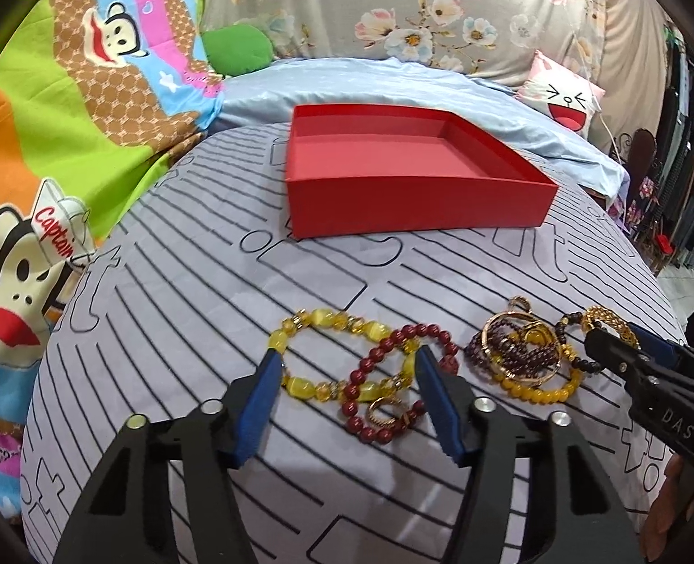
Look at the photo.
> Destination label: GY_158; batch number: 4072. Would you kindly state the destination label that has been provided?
The destination label is GY_158.
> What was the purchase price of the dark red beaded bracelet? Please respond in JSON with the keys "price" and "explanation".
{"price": null, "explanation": "The purchase price cannot be determined from the photo."}
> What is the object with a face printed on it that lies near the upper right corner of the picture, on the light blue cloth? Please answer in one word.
Pillow
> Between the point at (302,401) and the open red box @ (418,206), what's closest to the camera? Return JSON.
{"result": "point at (302,401)"}
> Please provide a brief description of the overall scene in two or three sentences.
Several beaded bracelets and gold-coloured pieces of jewellery lie on a grey surface patterned with dark lines, with an open red box behind them. The dark jaws of a gripper extend into the foreground, and part of another gripper is visible at the right. Colourful cartoon-patterned fabric hangs at the left, while floral fabric, a light blue cloth and hanging clothes appear in the background.
